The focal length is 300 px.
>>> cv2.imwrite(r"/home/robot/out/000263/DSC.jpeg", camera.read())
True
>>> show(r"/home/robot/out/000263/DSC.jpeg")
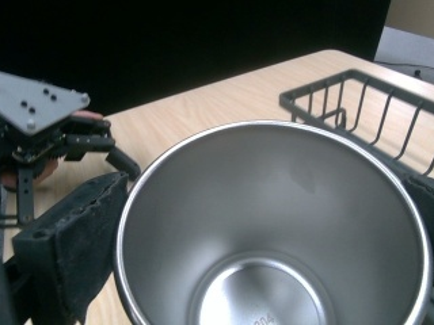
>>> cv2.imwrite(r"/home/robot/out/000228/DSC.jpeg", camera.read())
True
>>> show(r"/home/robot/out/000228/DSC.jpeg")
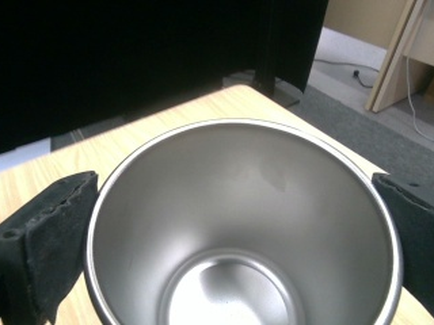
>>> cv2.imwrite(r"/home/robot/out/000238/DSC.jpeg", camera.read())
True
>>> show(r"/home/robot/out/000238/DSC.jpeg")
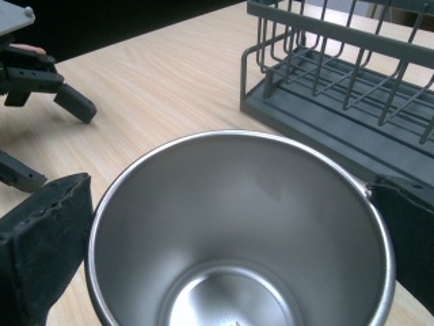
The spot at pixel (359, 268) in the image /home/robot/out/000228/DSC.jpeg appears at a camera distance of 8.0 cm.
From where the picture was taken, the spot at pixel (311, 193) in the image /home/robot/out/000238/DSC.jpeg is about 9.7 cm away.
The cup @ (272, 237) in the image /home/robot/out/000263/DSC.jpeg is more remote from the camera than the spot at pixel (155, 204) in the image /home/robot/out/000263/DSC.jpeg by 2.1 cm.
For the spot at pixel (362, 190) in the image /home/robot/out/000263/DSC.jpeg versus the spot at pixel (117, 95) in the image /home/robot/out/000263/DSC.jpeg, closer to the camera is the spot at pixel (362, 190) in the image /home/robot/out/000263/DSC.jpeg.
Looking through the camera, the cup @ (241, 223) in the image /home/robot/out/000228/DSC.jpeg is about 10.9 cm away.
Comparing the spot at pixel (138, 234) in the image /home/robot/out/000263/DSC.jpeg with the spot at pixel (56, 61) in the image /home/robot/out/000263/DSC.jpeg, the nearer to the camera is the spot at pixel (138, 234) in the image /home/robot/out/000263/DSC.jpeg.
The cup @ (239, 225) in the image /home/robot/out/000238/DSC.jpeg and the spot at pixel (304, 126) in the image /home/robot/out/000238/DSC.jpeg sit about 17.3 cm from each other.
